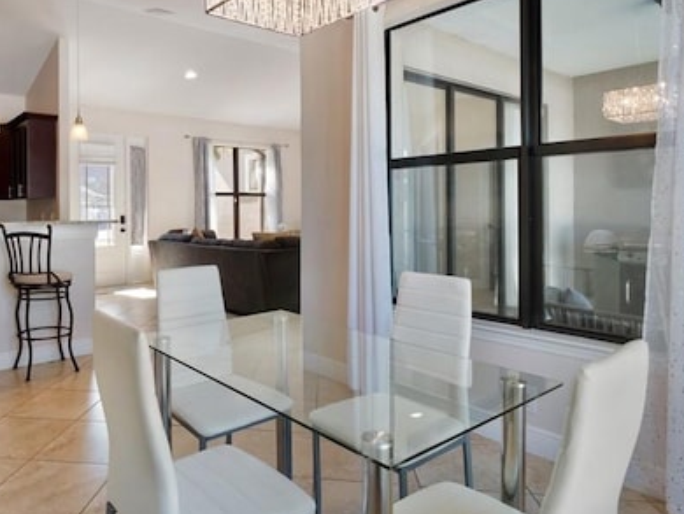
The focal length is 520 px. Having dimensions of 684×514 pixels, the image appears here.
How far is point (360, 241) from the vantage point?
127 inches

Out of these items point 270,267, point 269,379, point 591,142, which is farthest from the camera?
point 270,267

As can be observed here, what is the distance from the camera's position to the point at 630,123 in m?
2.60

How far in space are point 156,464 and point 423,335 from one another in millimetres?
1474

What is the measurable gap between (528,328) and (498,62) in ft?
4.84

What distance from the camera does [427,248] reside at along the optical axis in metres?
3.50

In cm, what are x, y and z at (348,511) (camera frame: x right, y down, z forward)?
(1, 102, 222)

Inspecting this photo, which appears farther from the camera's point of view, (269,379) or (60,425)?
(60,425)

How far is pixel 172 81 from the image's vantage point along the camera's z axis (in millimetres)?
7084

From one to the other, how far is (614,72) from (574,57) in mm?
210

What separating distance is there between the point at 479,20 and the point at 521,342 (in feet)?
6.01

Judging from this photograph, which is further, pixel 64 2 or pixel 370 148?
pixel 64 2

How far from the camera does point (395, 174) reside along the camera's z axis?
3496mm

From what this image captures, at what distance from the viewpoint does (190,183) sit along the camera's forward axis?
8.70m

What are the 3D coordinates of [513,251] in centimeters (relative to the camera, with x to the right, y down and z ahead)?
(92, -4, 306)

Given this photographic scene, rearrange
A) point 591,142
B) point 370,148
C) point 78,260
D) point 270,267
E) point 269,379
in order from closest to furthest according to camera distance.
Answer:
point 269,379
point 591,142
point 370,148
point 78,260
point 270,267

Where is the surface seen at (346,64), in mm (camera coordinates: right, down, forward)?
(17, -1327, 3501)

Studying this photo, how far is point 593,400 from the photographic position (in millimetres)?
1052

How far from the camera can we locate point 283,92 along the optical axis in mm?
8211

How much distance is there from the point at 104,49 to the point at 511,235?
5298 millimetres

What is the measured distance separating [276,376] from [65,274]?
2.79m

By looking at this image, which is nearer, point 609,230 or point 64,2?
point 609,230

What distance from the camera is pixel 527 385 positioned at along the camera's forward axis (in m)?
1.85
